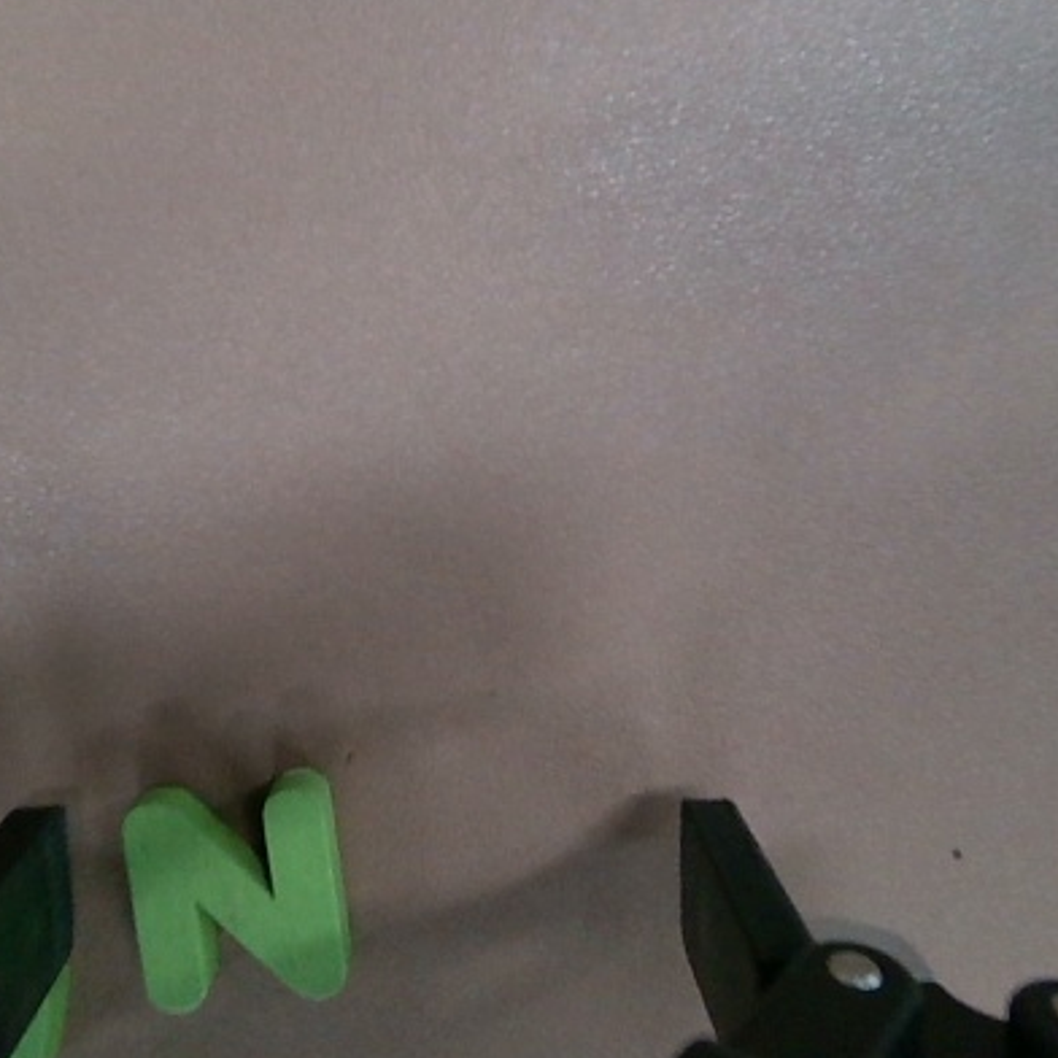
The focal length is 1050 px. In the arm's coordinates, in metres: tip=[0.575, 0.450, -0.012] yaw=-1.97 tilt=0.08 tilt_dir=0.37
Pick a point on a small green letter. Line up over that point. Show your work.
Small green letter: pixel (201, 881)
Where the gripper would land: (375, 821)
Offset right in the picture ~ -0.022 m
Offset up in the picture ~ -0.001 m
Picture right, in the arm's axes = (cos(yaw), sin(yaw)) = (cos(-1.97), sin(-1.97)) = (-0.389, -0.921)
Picture up, in the arm's axes = (-sin(yaw), cos(yaw)) = (0.921, -0.389)
Move = offset right * picture right + offset up * picture up = -0.022 * (-0.389, -0.921) + (-0.001) * (0.921, -0.389) = (0.008, 0.021) m
Target = tip + move = (0.575, 0.450) + (0.008, 0.021) = (0.583, 0.471) m
Distance to move = sqrt(0.008**2 + 0.021**2) = 0.022 m
Lined up to begin with (within 0.02 m)? 0.022 >= 0.02, so no
